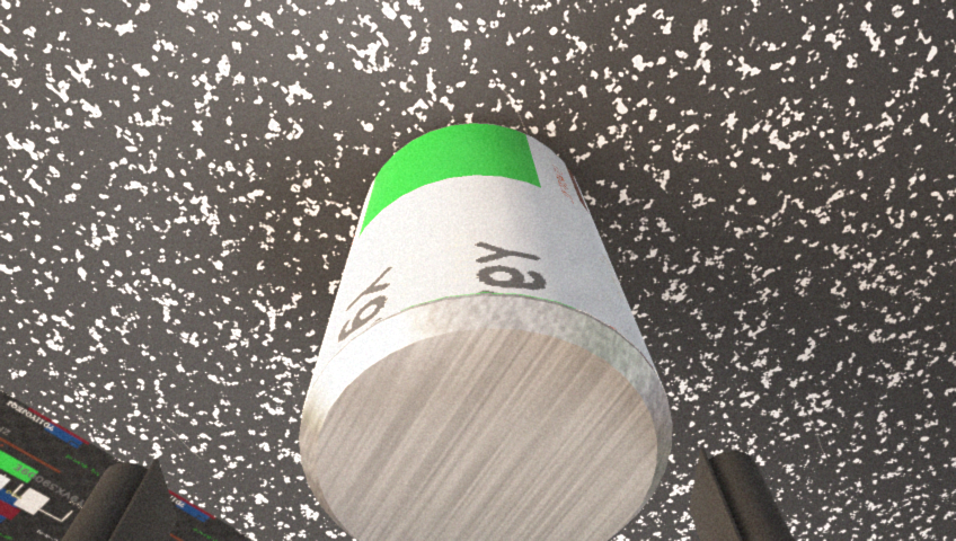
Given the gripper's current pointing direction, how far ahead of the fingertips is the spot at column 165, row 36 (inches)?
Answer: 4.2
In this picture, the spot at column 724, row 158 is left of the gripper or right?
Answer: right
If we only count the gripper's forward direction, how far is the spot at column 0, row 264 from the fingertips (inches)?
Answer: 4.2
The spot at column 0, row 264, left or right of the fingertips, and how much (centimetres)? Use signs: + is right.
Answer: -15.2
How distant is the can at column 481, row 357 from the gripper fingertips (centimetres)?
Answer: 3.3
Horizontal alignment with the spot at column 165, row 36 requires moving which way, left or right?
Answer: left
